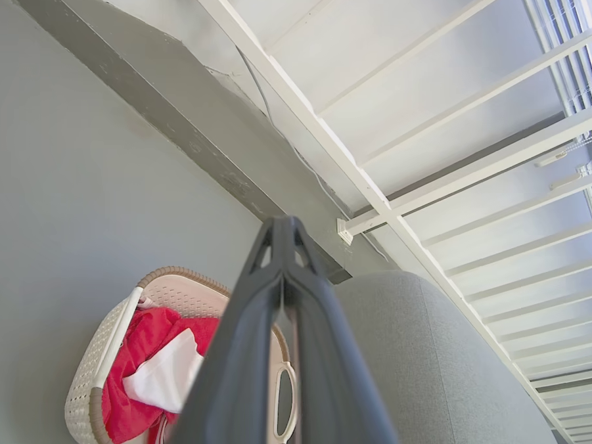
Of the two, pixel [564, 386] and pixel [290, 147], which one is farther back? Answer: Pixel [564, 386].
Does pixel [303, 48] or pixel [62, 207] sit farther from the camera? Answer: Pixel [303, 48].
Tell me the distance between pixel [62, 207] and pixel [285, 123]. Answer: ~69.5 centimetres.
What's the camera's distance to pixel [99, 299]? Answer: ~44.8 centimetres.
please estimate depth for pixel [285, 123] Answer: ~99.9 centimetres.
Give the depth of pixel [393, 387] relative to the camera. Answer: ~54.8 centimetres.
What is the true 3D distance from pixel [393, 387] to pixel [290, 147]? Answer: ~73.8 centimetres.
